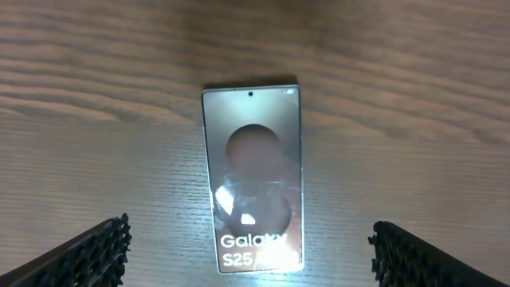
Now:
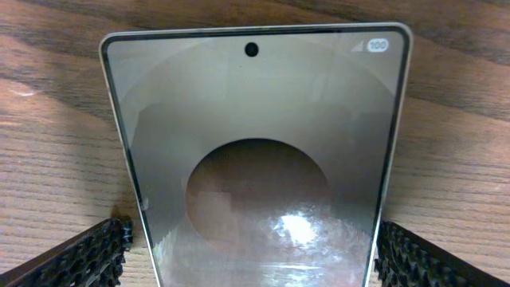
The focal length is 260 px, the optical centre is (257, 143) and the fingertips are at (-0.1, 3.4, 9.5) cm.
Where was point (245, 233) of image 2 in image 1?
[250, 166]
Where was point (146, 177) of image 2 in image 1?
[211, 141]
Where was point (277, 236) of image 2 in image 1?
[263, 167]
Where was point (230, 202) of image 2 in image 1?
[243, 151]
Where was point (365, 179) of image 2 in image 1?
[293, 138]
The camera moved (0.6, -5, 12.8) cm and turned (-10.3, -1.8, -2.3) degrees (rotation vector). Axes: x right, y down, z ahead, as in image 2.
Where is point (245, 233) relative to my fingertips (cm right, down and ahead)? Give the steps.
Match in image 1: (250, 166)
Lens distortion: small
Corrected for the turn = (250, 166) rotated by (10.3, 1.8, 2.3) degrees = (258, 119)
Disparity in y = 119 - 233 = -114 px
Pixels from centre = 119 - 143 = -24 px
Depth = (focal length * move down - pixels from centre * move ahead) / disparity = (260 * (-5) - (-24) * 12.8) / (-114) = (-1300 - (-307.2)) / (-114) = -992.8 / (-114) = 8.7 cm
Right of the camera = (x - centre x) * depth / focal length = (245 - 257) * 8.7 / 260 = -0.4 cm
Down from the camera = (y - centre y) * depth / focal length = (233 - 143) * 8.7 / 260 = 3.0 cm
Offset = (right, down, depth) - fingertips = (-0.4, 3.0, 8.7) - (-0.1, 3.4, 9.5) = (-0.3, -0.4, -0.8) cm
Between the fingers? yes
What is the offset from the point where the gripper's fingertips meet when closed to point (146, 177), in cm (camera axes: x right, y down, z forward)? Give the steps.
Match in image 1: (211, 141)
Lens distortion: small
Corrected for the turn = (211, 141) rotated by (10.3, 1.8, 2.3) degrees = (220, 92)
Disparity in y = 92 - 177 = -85 px
Pixels from centre = 92 - 143 = -51 px
Depth = (focal length * move down - pixels from centre * move ahead) / disparity = (260 * (-5) - (-51) * 12.8) / (-85) = (-1300 - (-652.8)) / (-85) = -647.2 / (-85) = 7.6 cm
Right of the camera = (x - centre x) * depth / focal length = (146 - 257) * 7.6 / 260 = -3.2 cm
Down from the camera = (y - centre y) * depth / focal length = (177 - 143) * 7.6 / 260 = 1.0 cm
Offset = (right, down, depth) - fingertips = (-3.2, 1.0, 7.6) - (-0.1, 3.4, 9.5) = (-3.1, -2.4, -1.9) cm
Between the fingers? no
